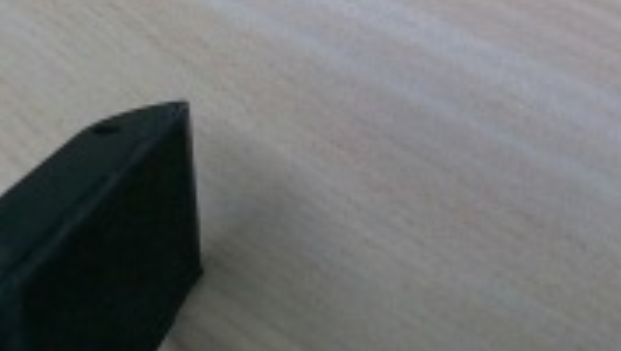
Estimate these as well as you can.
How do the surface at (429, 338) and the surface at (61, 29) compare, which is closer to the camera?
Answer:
surface at (429, 338)
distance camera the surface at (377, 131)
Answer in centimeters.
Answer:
11.0
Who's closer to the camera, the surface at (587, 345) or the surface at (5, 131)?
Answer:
surface at (587, 345)
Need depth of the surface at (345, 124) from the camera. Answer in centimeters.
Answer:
11.2
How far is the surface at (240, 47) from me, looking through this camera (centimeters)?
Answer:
11.9
